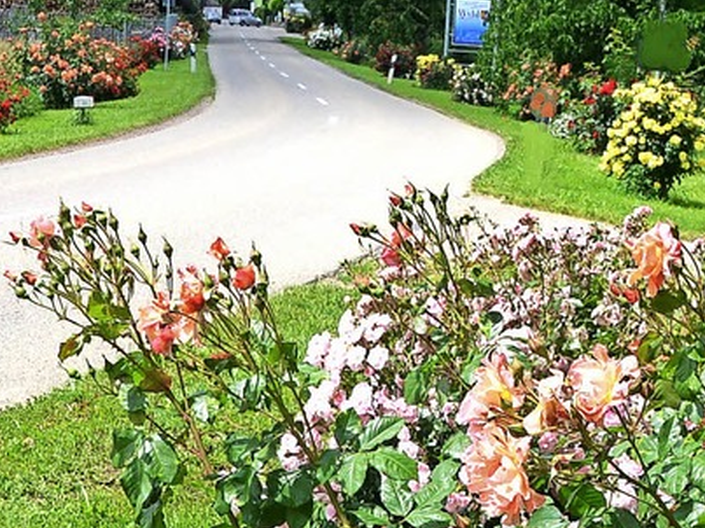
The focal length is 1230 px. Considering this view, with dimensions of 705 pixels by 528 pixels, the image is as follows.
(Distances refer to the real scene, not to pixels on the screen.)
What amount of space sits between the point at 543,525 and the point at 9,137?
16186 mm

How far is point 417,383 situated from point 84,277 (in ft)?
2.11

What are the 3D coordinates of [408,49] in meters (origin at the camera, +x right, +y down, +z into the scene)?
(1.81, -6.94, 39.71)

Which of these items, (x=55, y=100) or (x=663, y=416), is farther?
(x=55, y=100)

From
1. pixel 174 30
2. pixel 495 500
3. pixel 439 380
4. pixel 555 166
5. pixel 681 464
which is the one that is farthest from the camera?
pixel 174 30

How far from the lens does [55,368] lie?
620 cm

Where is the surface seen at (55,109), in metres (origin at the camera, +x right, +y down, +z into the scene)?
(-5.56, -2.90, 23.00)

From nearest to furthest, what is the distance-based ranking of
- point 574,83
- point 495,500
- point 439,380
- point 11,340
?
point 495,500, point 439,380, point 11,340, point 574,83

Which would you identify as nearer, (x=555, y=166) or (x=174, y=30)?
(x=555, y=166)

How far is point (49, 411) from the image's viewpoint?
5.22 metres

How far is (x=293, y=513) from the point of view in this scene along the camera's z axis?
197 cm

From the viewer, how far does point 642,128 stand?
13.6 meters

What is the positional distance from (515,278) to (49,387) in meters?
2.83

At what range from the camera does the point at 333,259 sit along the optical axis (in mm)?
9339

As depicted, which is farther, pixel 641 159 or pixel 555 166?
pixel 555 166

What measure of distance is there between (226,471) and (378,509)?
801 millimetres

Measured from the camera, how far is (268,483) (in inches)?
79.3

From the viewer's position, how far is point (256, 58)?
1847 inches

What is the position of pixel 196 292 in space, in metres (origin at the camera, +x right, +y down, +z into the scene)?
(-0.23, 0.04, 1.84)

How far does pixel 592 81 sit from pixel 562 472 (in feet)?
53.8

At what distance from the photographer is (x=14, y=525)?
12.6 feet

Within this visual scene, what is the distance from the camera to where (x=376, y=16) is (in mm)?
41524

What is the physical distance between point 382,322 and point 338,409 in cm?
29
